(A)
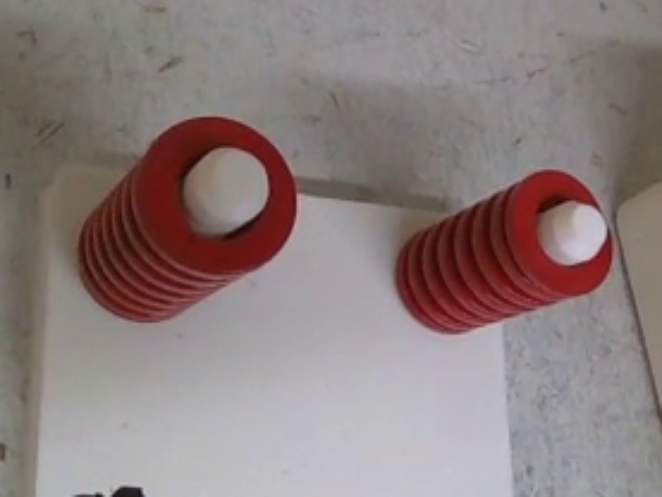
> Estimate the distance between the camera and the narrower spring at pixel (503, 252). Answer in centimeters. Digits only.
20.5
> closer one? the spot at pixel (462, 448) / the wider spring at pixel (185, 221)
wider spring at pixel (185, 221)
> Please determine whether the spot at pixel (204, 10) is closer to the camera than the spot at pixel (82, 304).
no
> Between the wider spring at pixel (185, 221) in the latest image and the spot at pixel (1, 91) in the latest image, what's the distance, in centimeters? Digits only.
8.3
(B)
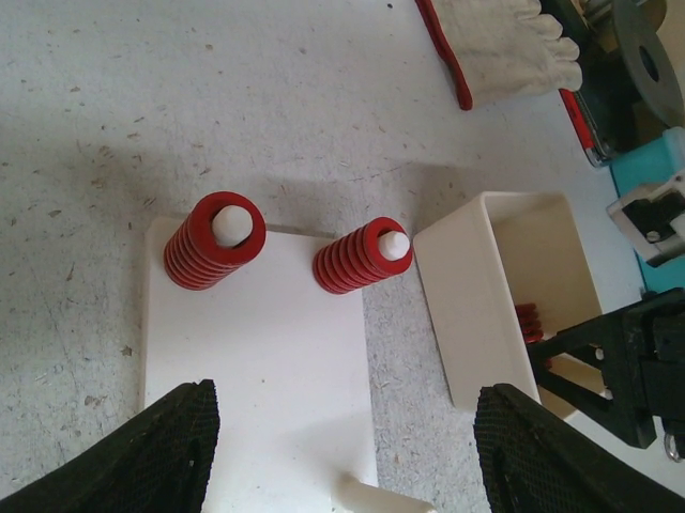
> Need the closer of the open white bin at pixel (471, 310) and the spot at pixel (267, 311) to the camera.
spot at pixel (267, 311)
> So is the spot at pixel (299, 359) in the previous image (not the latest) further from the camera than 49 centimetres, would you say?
no
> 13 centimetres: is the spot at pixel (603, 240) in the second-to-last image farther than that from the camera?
yes
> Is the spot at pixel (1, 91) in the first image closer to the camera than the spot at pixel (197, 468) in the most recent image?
no
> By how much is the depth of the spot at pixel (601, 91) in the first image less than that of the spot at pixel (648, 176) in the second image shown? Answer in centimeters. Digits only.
20.2
